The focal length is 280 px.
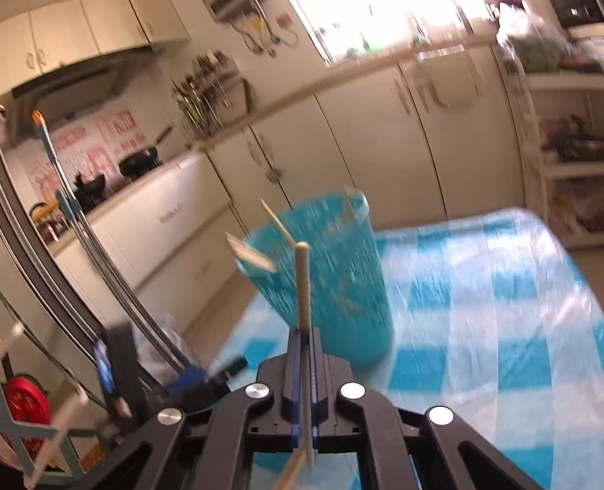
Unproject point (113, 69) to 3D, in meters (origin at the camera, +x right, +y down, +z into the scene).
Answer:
(-1.070, -1.038, 1.092)

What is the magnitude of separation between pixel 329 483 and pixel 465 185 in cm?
112.0

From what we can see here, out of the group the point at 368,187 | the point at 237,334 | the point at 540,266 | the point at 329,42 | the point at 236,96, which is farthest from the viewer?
the point at 236,96

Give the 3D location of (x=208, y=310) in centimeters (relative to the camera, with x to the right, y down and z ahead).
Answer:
(-49.2, 34.1, 138.9)

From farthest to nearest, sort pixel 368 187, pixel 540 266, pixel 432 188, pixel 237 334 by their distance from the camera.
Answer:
pixel 368 187 → pixel 432 188 → pixel 237 334 → pixel 540 266

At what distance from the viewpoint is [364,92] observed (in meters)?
0.954

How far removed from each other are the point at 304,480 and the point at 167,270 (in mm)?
1194

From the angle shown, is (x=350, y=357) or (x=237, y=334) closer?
(x=350, y=357)

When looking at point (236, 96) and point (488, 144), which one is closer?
point (488, 144)

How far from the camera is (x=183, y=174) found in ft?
4.282

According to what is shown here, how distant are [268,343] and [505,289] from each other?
0.325m

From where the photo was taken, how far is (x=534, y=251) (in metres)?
0.279

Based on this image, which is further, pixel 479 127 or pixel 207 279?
pixel 207 279

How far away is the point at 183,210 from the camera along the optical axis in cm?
129.0

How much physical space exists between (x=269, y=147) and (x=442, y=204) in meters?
0.826

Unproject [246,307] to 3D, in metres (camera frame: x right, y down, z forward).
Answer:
(-0.275, 0.306, 1.345)

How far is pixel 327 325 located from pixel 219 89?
6.261 feet

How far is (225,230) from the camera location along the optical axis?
154.5cm

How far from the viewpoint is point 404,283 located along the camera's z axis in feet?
1.194

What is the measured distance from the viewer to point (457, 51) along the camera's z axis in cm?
61.3

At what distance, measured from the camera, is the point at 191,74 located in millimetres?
1683

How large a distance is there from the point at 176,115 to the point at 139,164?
2.340 feet

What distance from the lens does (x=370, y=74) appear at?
904 millimetres
